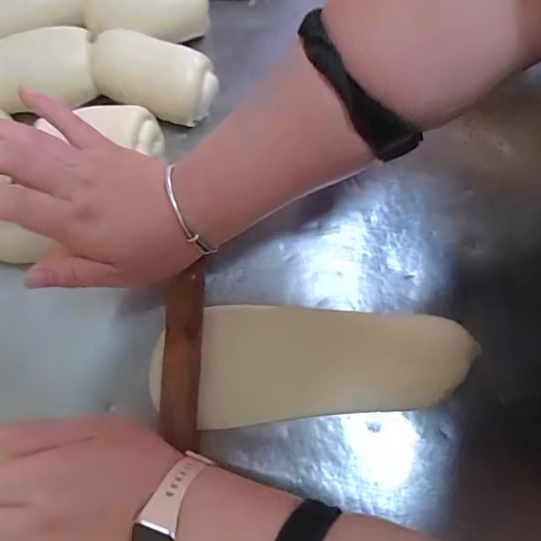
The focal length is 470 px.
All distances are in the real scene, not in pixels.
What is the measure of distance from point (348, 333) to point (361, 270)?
2.18 inches

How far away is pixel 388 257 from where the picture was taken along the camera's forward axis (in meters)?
0.374

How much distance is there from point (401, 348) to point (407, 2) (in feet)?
0.684

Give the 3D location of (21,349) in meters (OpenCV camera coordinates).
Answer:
(-0.193, 0.061, 0.354)

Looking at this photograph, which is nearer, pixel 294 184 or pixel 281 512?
pixel 281 512

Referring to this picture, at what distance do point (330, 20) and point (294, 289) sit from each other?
0.187 meters

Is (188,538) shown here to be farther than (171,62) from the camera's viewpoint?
No

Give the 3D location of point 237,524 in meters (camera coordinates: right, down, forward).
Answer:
(-0.016, 0.125, 0.227)

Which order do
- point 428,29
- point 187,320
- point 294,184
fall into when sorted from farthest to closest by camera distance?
point 187,320 → point 294,184 → point 428,29

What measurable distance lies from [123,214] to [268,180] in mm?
86

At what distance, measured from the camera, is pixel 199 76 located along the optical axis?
1.190 ft

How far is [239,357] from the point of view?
337mm

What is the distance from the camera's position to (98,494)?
23.6cm

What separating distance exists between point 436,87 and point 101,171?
18.6 cm

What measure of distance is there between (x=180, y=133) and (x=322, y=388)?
229 mm

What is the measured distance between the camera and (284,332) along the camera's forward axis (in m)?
0.343

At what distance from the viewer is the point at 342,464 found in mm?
330

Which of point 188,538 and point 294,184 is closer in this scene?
point 188,538

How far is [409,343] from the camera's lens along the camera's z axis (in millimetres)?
334

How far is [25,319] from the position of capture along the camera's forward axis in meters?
0.357

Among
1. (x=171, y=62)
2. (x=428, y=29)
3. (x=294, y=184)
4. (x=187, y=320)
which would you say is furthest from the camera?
(x=171, y=62)

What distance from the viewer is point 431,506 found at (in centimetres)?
32.4

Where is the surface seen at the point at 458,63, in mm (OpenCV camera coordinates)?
(88, -97, 236)
